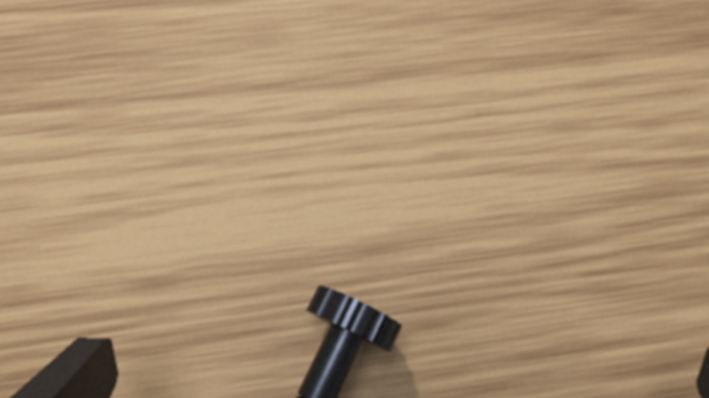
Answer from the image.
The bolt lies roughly 2.0 centimetres from the fingertips.
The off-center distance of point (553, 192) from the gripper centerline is 3.7 centimetres right.
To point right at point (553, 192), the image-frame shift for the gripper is up.
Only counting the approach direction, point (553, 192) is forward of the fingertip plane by 4.3 centimetres.
